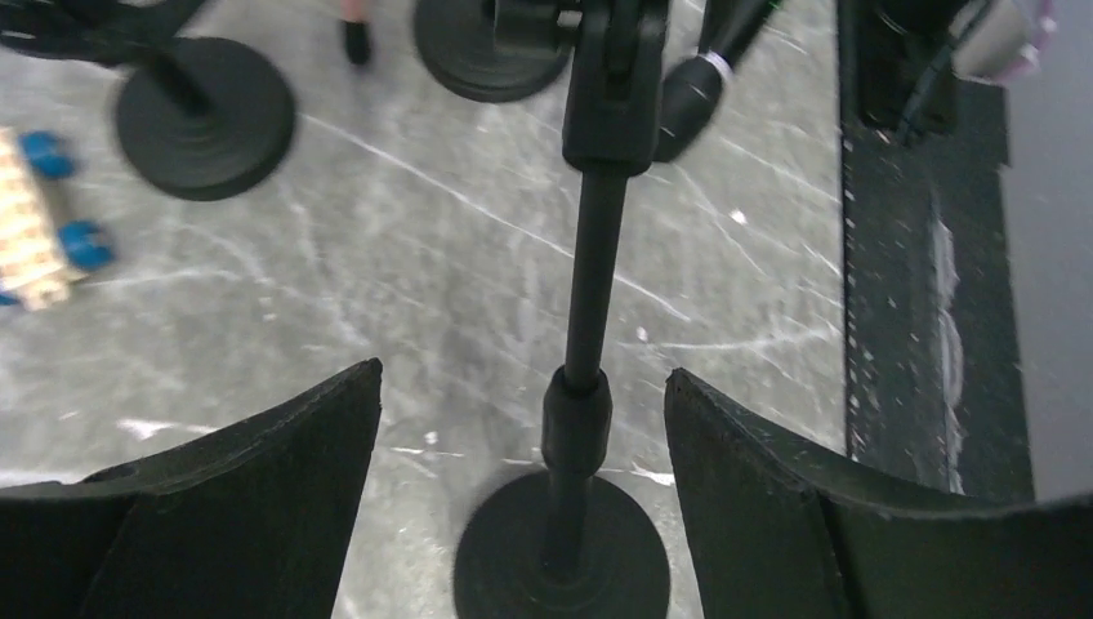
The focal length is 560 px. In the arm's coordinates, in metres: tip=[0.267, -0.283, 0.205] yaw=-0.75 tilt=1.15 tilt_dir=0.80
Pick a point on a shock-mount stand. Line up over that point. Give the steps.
Shock-mount stand: at (560, 555)
Where the gripper would land: (519, 425)
Error right in the picture ≈ 0.020 m
Error up in the picture ≈ -0.062 m
Picture right, in the arm's axes = (cos(yaw), sin(yaw)) = (cos(-0.75), sin(-0.75)) = (0.732, -0.682)
Picture up, in the arm's axes = (-sin(yaw), cos(yaw)) = (0.682, 0.732)
Move = error right × picture right + error up × picture up = 0.020 × (0.732, -0.682) + (-0.062) × (0.682, 0.732) = (-0.028, -0.059) m
Target = tip + move = (0.267, -0.283) + (-0.028, -0.059) = (0.239, -0.342) m
Distance to move = √((-0.028)² + (-0.059)²) = 0.065 m
Lined up to begin with (within 0.02 m)? 0.065 ≥ 0.02, so no
